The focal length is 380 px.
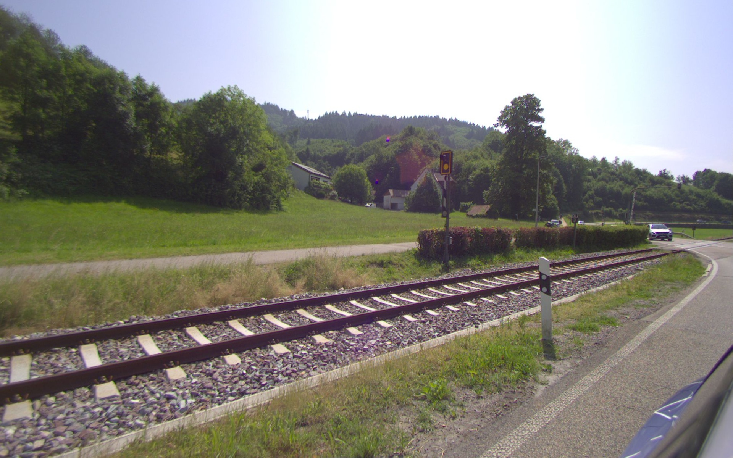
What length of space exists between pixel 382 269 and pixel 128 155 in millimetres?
39997

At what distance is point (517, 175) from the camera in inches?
3092

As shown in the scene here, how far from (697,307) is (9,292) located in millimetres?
12084

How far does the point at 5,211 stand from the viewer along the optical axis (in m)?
28.7

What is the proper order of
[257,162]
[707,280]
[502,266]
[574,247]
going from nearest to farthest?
[707,280], [502,266], [574,247], [257,162]

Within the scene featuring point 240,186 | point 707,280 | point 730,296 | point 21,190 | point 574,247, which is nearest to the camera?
point 730,296

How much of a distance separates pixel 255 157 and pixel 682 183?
55185 millimetres

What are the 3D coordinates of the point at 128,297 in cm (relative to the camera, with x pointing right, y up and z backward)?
(-465, -140, -755)

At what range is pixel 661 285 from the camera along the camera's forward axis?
32.3 feet

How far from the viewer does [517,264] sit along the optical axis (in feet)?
48.4

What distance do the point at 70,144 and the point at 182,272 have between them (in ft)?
141

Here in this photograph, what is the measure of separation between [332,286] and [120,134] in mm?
40500

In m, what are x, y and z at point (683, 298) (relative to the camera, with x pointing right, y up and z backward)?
(6.63, -1.47, -7.82)

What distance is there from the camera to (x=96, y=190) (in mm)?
38971

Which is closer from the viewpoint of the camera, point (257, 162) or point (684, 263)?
point (684, 263)

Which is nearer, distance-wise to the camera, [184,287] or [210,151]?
[184,287]

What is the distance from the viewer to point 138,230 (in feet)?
75.9

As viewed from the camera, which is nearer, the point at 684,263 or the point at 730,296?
the point at 730,296

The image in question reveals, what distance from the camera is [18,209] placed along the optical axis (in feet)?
98.2

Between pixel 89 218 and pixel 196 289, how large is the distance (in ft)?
94.4

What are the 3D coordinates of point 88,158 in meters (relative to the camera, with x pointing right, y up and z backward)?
(-28.72, 6.70, -39.90)

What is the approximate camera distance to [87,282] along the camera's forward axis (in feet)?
23.7

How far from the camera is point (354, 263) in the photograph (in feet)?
40.0
